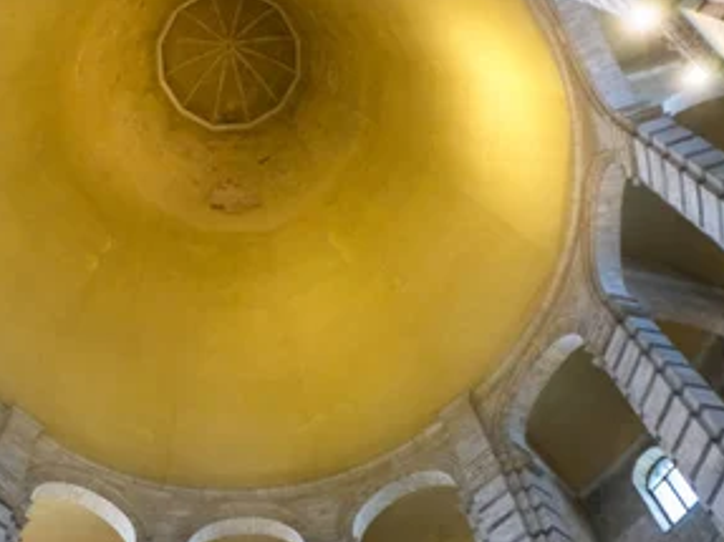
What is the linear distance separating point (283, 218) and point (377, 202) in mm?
1918

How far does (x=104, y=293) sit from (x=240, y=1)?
6550 mm

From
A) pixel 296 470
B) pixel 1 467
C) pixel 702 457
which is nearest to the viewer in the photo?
pixel 702 457

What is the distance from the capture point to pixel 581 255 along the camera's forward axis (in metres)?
18.9

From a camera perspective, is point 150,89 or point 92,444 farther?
point 150,89

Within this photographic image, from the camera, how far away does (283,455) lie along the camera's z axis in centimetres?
2026

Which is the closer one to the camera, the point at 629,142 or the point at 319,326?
the point at 629,142

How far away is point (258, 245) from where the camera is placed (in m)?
22.2

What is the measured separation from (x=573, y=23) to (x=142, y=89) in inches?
345

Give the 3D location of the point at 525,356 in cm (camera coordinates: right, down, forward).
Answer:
(271, 144, 1922)

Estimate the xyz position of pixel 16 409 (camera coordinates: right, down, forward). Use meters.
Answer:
(-5.82, 2.34, 18.41)

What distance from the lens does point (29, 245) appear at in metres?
20.2

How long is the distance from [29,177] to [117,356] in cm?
371

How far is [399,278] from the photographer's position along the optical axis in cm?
2135

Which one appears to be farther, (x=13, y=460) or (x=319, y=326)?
(x=319, y=326)

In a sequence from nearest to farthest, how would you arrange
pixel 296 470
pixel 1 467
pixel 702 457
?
pixel 702 457
pixel 1 467
pixel 296 470

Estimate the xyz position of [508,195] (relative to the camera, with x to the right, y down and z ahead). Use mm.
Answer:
(2522, -1313, 20198)

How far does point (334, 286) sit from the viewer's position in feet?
71.5

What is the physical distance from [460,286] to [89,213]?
23.4 ft

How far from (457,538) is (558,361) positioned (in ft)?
14.5

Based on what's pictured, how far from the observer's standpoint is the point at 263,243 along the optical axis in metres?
22.2

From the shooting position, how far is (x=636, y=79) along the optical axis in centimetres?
1880

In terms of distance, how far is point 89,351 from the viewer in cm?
2027
